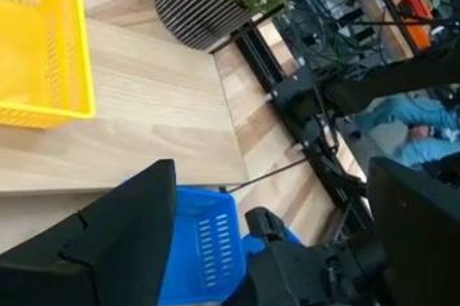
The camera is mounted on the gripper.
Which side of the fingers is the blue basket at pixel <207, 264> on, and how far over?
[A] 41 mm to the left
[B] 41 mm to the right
[A]
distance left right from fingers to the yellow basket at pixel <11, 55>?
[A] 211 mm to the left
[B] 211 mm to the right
[A]
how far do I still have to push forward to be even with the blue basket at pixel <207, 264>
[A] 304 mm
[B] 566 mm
[A]
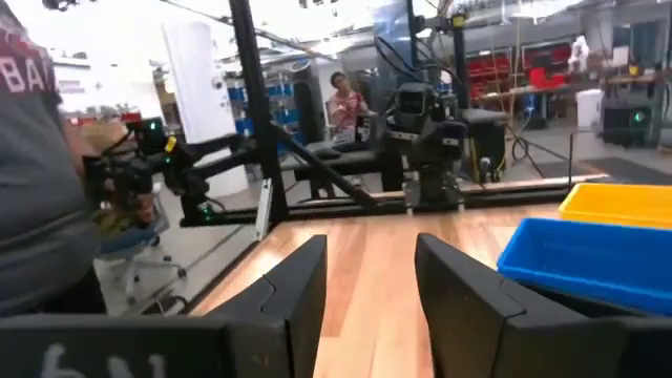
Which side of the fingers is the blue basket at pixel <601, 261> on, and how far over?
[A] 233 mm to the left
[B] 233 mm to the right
[B]
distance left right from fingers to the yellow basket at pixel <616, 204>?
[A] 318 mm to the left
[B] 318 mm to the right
[B]
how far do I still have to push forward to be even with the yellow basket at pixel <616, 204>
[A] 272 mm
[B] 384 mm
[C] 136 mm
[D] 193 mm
[A]
